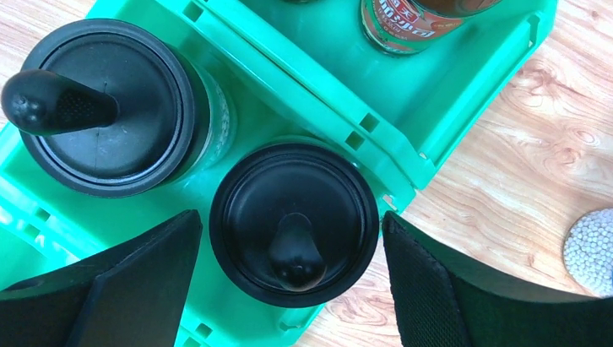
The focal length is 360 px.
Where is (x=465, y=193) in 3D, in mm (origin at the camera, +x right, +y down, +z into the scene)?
(108, 14, 248)

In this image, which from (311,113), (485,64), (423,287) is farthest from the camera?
(485,64)

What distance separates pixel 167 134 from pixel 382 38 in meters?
0.135

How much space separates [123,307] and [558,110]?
275 millimetres

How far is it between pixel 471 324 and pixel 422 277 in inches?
1.14

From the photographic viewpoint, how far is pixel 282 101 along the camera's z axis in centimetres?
15.9

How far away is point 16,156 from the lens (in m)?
0.157

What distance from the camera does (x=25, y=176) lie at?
6.33 inches

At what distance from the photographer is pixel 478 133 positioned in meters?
0.243

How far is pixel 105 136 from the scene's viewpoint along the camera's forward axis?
0.401 ft

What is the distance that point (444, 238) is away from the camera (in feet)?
0.825

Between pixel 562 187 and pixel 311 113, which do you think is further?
pixel 562 187

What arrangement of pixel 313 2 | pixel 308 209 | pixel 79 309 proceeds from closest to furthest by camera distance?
pixel 79 309, pixel 308 209, pixel 313 2

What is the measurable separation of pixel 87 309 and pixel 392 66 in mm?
211

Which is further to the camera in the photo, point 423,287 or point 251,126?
point 251,126

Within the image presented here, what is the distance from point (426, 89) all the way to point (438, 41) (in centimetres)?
3.1

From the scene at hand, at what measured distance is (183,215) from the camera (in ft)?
0.438

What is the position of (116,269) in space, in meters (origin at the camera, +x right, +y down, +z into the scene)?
(-0.045, 0.023, 0.086)

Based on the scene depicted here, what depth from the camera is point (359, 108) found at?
158 mm

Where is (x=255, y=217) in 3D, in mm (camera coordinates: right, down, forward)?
(-18, 15, 127)

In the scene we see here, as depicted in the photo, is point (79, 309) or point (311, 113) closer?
point (79, 309)

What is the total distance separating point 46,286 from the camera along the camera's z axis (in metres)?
0.072

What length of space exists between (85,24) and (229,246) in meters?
0.089
